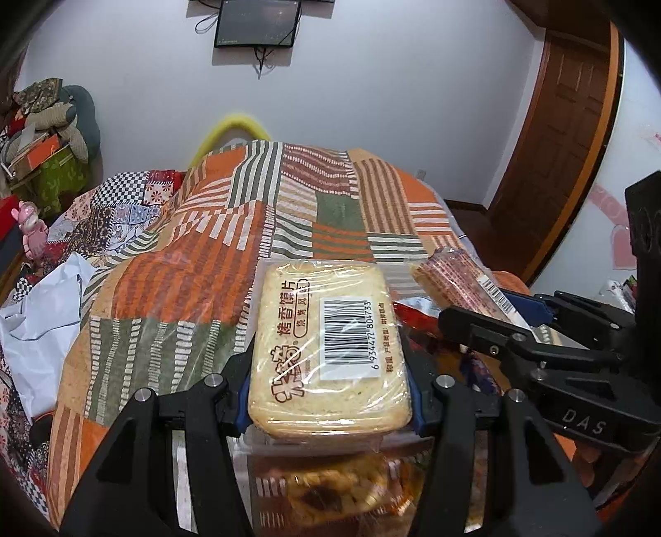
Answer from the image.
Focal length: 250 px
Input: Measure the width of the white barcode label at (347, 349) from the image. Give it in millimetres. A rough figure will do.
Output: 20
Input: Tell me the distance between the camera and the white barcode label at (347, 349). Give it in millimetres. A rough figure will do.
Output: 83
